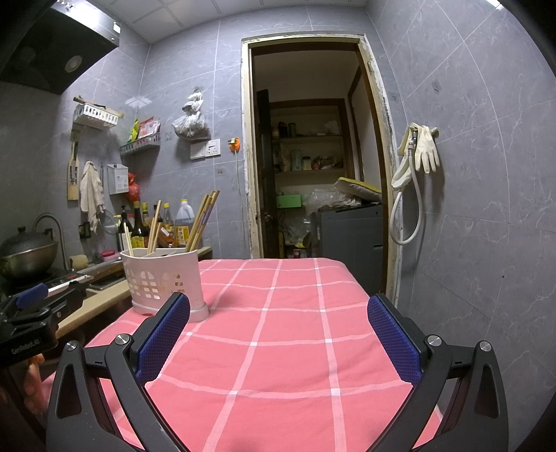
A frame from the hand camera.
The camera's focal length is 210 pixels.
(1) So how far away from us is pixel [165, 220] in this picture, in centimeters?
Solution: 107.0
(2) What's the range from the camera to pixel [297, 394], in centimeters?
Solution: 17.4
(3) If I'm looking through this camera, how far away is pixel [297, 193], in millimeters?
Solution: 2312
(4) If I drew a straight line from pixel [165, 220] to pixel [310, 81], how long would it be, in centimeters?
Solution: 208.5
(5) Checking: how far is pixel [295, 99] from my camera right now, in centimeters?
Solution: 205.4
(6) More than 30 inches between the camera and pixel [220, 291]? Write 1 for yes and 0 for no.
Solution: 0
